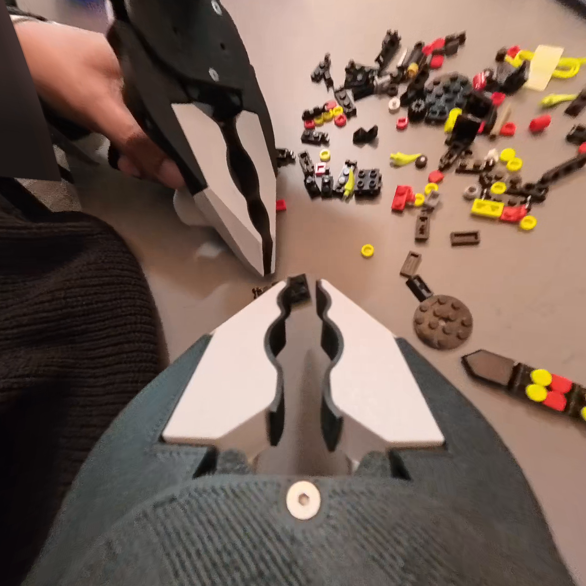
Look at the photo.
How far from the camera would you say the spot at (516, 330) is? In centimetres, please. 15.1 centimetres.
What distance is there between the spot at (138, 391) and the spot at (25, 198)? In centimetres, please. 19.1 centimetres.
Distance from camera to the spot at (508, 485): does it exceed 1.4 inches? Yes.
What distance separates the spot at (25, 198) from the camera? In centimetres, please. 24.2 centimetres.
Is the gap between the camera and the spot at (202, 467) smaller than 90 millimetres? Yes.
